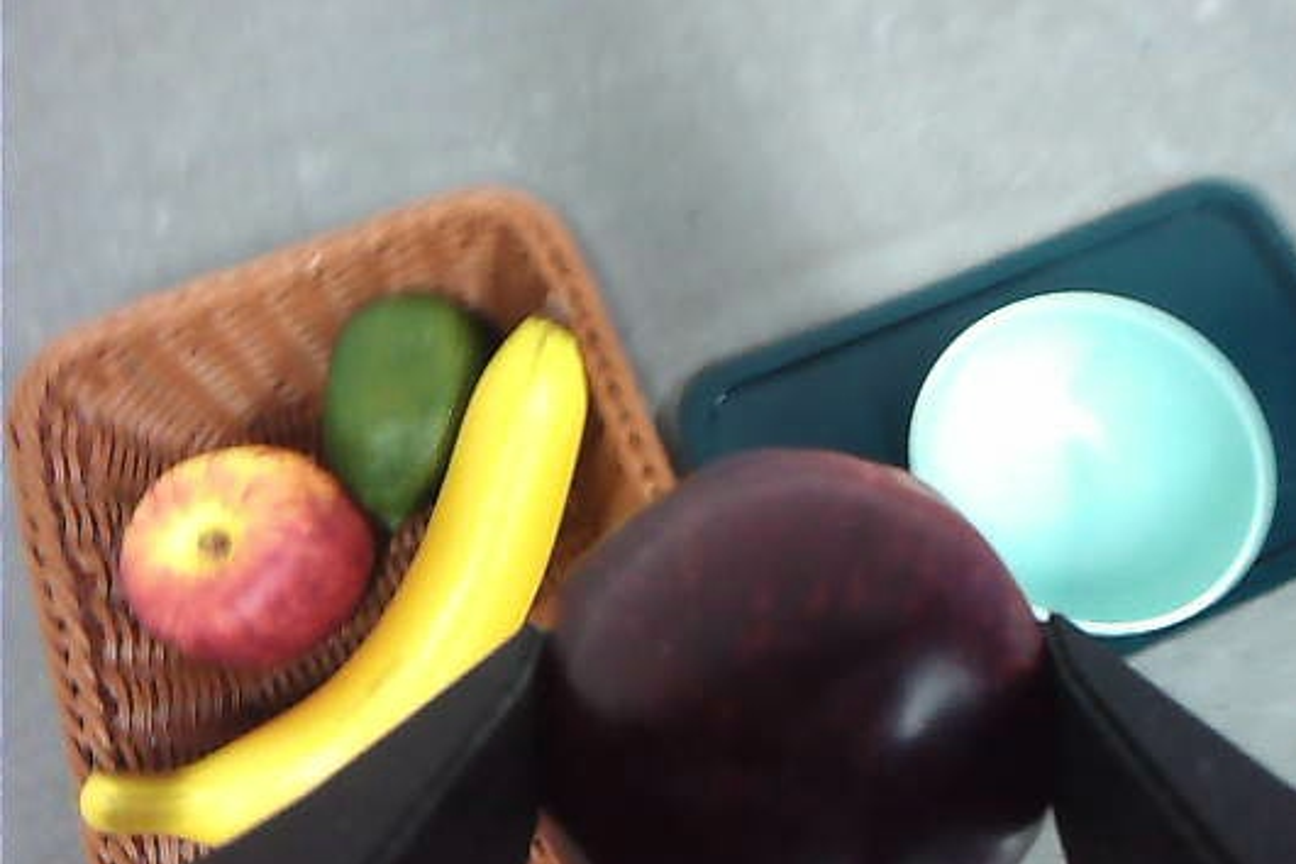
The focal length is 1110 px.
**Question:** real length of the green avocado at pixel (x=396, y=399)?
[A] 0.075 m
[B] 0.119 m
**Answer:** [A]

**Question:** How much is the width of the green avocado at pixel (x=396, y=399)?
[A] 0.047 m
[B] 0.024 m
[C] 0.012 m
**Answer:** [A]

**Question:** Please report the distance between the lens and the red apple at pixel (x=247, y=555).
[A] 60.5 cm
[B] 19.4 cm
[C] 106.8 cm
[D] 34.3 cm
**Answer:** [D]

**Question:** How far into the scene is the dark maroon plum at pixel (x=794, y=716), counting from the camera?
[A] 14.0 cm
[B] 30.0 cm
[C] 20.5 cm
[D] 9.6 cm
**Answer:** [D]

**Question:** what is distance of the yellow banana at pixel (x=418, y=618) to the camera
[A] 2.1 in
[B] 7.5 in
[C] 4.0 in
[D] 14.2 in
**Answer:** [D]

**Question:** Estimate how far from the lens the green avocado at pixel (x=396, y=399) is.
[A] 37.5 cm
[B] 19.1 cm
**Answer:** [A]

